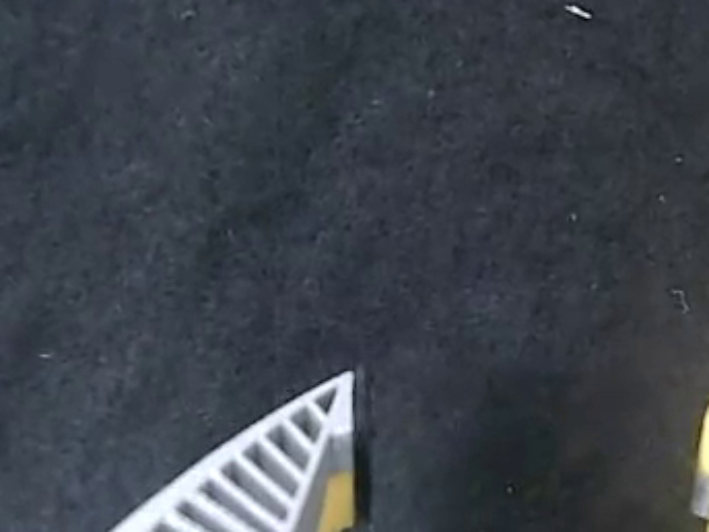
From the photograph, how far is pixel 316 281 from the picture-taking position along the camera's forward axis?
0.154m

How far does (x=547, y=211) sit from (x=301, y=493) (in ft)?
0.227

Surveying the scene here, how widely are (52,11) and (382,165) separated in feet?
0.218

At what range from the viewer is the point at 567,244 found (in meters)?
0.150

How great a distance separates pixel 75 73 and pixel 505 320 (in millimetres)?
87

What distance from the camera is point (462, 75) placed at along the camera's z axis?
159 mm

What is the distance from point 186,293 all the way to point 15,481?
4.0 centimetres

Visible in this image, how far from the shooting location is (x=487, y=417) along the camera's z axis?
14.6 centimetres

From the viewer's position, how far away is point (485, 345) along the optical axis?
0.149 meters

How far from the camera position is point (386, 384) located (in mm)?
149

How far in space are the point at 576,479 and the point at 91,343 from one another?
81 mm

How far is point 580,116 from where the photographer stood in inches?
6.08

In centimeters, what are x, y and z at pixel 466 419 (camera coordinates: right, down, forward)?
(1.8, 2.4, 14.7)

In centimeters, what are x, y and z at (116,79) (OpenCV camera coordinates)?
(-4.1, -3.3, 16.7)

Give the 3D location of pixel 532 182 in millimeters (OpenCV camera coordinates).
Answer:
(29, -14, 153)

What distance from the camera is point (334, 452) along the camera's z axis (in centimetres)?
11.5

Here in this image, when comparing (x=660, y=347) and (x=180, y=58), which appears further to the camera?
(x=180, y=58)

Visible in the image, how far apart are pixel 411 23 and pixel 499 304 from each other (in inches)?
2.02

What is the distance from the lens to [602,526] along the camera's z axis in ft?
0.462

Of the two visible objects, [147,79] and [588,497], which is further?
[147,79]
